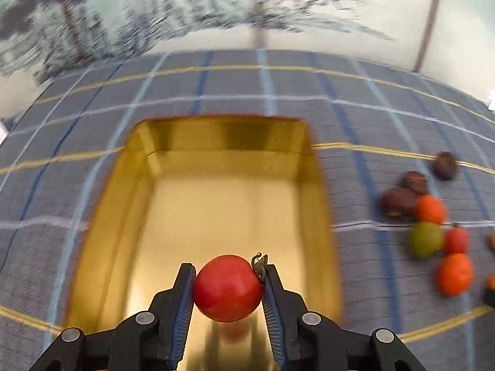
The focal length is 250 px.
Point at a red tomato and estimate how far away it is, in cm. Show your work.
Pixel: (226, 290)
Opposite edges: (197, 306), (254, 273)
Size in pixels = √((254 - 197)² + (306 - 273)²) = 66 px
Physical size ≈ 2.9 cm
Depth = focal length · physical size / size in pixels = 250 · 2.9 / 66 = 11.0 cm
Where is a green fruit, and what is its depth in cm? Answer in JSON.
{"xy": [427, 236], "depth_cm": 16.7}
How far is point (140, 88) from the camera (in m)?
0.377
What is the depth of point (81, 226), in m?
0.223
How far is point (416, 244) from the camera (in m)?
0.176
